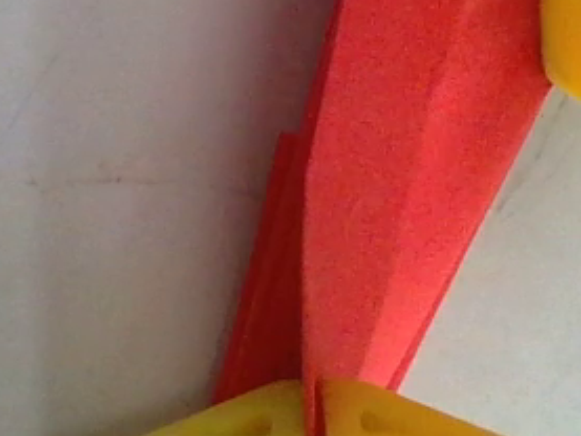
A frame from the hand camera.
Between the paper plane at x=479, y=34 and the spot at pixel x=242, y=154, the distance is 38 millimetres.
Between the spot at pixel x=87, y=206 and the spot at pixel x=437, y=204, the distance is 48 millimetres.
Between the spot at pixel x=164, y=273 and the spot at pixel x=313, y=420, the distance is 21 millimetres.
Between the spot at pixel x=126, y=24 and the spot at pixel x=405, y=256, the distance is 47 millimetres.
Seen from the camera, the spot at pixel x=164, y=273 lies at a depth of 86 millimetres.
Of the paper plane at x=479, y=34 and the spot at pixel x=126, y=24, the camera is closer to the spot at pixel x=126, y=24.
